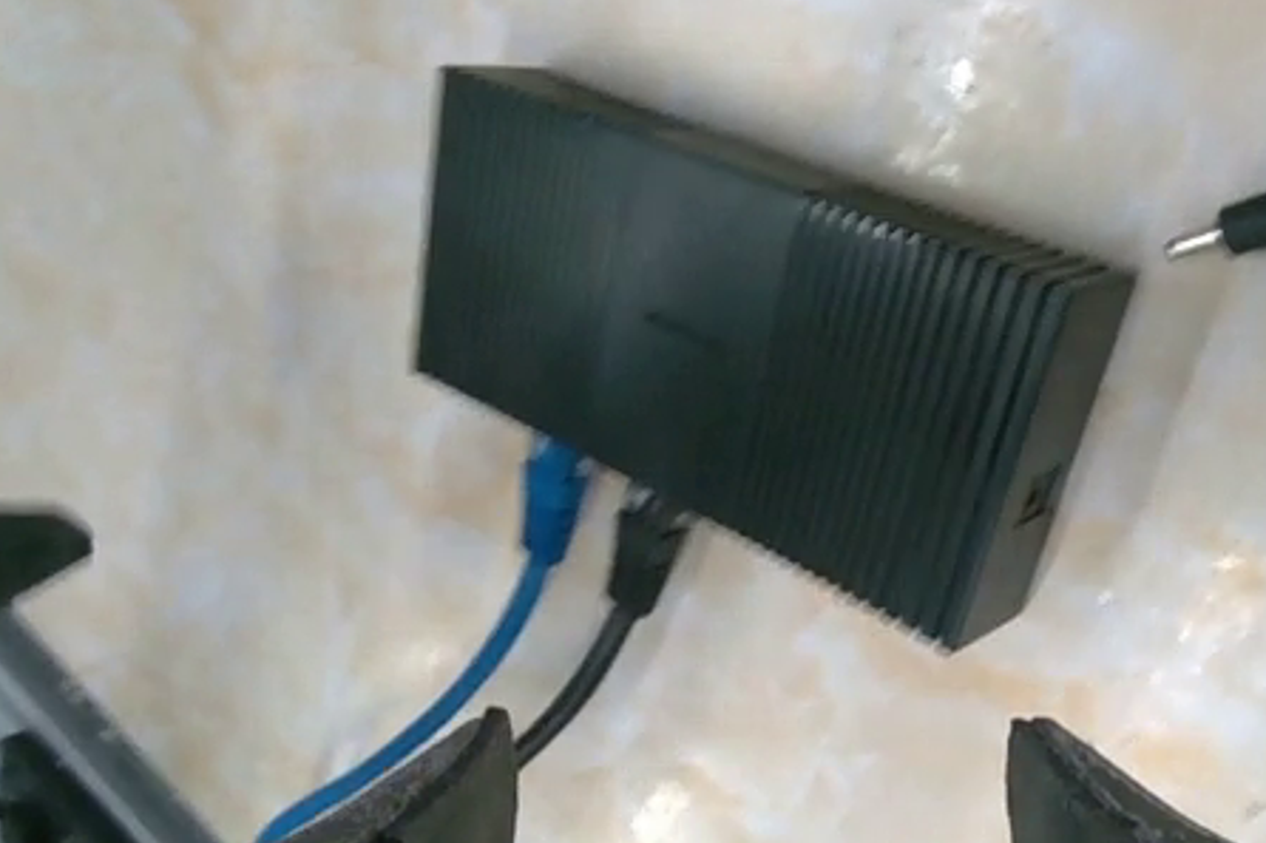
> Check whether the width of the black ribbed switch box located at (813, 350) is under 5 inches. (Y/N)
Y
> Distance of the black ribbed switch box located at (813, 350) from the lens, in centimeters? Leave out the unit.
21.1
